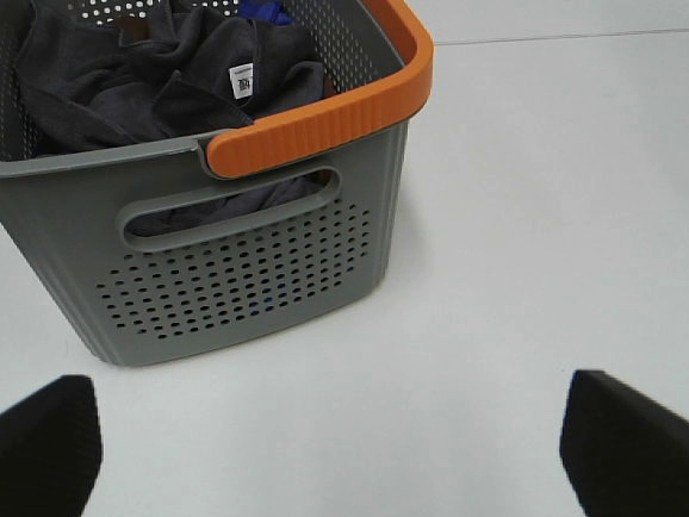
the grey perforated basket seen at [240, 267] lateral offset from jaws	Left 5 cm
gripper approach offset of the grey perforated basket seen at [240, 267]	23 cm
